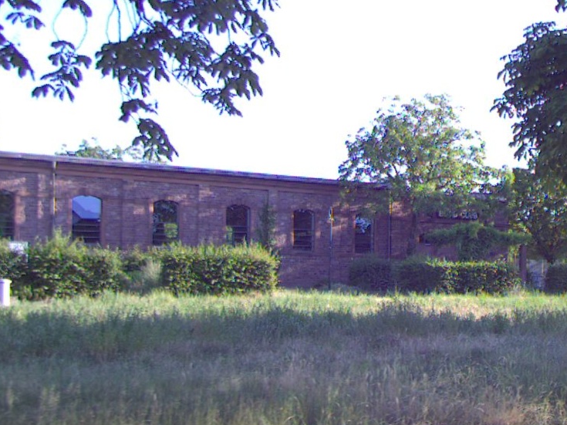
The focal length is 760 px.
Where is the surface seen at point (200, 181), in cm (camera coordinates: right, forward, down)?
(-467, 4671, -167)

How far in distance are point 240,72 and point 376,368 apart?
302cm

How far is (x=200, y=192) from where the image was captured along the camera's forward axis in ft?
153

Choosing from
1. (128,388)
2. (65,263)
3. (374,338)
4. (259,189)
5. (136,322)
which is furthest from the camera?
(259,189)

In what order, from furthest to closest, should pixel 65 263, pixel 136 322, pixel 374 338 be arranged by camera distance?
pixel 65 263
pixel 136 322
pixel 374 338

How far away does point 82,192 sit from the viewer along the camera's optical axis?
203 ft

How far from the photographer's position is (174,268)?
3136 cm

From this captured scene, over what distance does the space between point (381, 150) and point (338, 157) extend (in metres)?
2.97

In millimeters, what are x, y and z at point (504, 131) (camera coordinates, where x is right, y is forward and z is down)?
(3228, 10854, -1157)

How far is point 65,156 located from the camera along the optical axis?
4435cm

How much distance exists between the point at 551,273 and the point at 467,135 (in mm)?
14871

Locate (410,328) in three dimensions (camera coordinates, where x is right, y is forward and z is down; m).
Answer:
(1.79, 10.57, 1.58)

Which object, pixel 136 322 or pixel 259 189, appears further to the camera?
pixel 259 189

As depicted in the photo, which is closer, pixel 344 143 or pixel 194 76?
pixel 194 76

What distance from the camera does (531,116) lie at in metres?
10.8

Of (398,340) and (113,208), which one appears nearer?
(398,340)

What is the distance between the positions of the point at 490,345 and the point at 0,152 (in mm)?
38997

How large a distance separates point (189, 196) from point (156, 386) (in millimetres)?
40249

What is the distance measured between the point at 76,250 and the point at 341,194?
22721 millimetres

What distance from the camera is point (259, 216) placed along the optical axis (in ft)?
157

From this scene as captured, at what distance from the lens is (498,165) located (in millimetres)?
47683

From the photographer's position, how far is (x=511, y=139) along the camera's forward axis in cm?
1085

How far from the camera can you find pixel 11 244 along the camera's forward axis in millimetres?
29819
